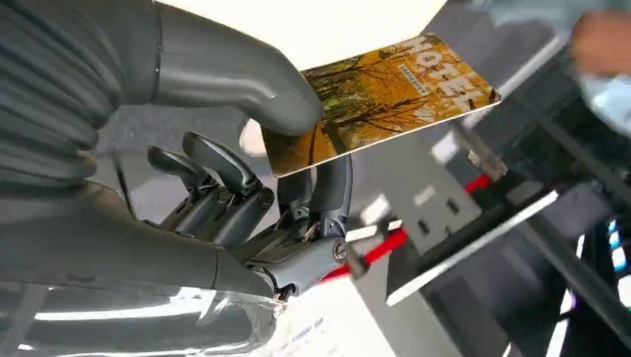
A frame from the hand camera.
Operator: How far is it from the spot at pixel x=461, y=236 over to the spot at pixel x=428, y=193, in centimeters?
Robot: 15.7
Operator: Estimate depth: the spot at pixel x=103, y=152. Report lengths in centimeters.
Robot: 132.7
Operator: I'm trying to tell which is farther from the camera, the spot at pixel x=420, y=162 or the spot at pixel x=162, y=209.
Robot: spot at pixel x=162, y=209
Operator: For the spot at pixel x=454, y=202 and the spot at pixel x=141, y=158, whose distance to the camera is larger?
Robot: spot at pixel x=141, y=158
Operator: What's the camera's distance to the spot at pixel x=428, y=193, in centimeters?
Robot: 96.6
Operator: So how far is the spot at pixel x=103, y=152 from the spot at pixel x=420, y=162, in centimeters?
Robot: 125.1
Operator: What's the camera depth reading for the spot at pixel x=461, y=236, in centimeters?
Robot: 87.9
